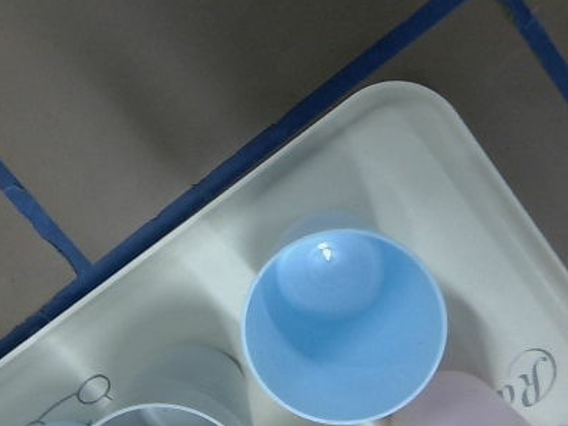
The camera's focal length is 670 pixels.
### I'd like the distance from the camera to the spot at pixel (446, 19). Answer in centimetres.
31.0

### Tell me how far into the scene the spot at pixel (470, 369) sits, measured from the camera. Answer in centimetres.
34.1

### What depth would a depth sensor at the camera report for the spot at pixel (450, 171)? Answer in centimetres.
32.1

